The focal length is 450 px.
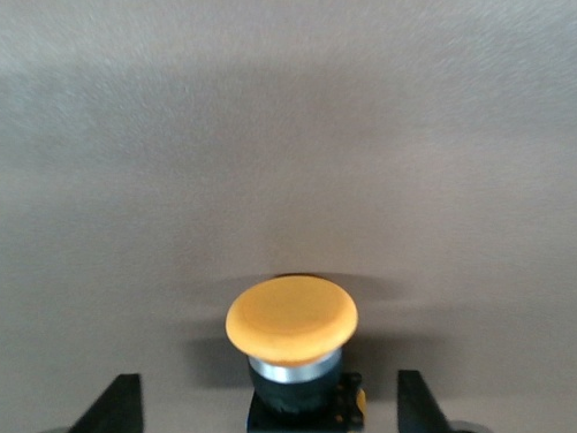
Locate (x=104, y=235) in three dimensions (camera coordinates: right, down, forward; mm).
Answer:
(-62, 6, 152)

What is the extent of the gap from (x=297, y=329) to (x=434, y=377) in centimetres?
6.2

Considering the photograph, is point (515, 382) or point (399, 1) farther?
point (515, 382)

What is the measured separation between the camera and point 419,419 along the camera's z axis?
4.78 inches

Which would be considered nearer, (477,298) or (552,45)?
(552,45)

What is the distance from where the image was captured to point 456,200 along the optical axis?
0.134 metres

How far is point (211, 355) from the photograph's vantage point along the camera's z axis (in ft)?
0.534

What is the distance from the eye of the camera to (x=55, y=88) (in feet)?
0.452

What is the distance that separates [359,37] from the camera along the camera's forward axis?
12.3 centimetres

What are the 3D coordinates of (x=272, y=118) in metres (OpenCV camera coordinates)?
(-0.005, -0.029, 0.133)

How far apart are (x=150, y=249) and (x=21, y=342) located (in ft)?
0.225

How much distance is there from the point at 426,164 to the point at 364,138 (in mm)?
20

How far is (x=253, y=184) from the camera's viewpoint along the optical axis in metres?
0.140

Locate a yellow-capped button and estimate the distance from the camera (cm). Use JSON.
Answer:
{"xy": [291, 319], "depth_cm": 12.8}

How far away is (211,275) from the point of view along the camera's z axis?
152mm

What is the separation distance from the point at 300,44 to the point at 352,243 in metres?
0.062

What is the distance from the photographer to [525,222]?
0.134 m
